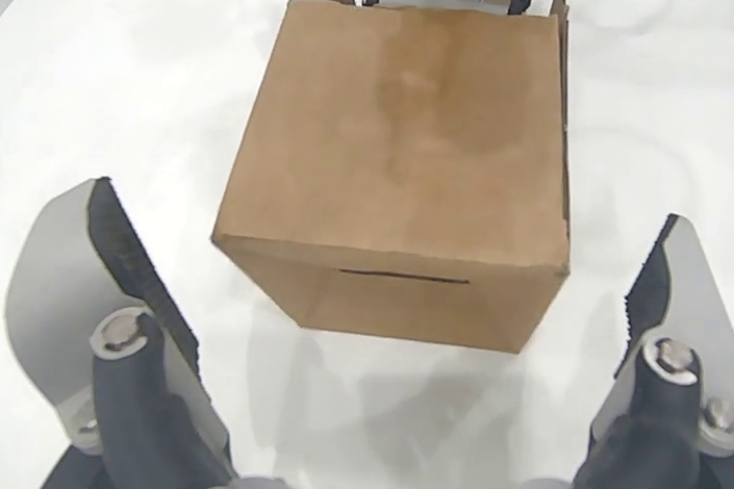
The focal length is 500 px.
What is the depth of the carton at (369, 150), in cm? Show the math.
Physical size ≈ 7.8 cm
Endpoints: (241, 139), (567, 167)
Size in the image = sqrt((567 - 241)^2 + (167 - 139)^2) = 327 px
Depth = focal length * physical size / size in the image = 500 * 7.8 / 327 = 11.9 cm
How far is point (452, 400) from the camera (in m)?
0.17
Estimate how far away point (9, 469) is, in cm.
16.2
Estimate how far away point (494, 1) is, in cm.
14.7
